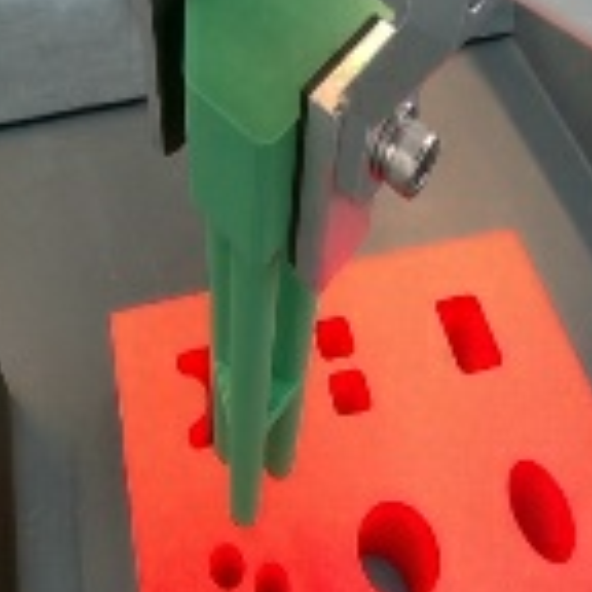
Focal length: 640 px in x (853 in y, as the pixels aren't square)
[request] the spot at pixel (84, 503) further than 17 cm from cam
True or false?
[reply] True.
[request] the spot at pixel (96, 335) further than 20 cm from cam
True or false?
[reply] True.
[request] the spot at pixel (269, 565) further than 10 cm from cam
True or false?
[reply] True.
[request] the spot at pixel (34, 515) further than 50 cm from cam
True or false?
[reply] False.
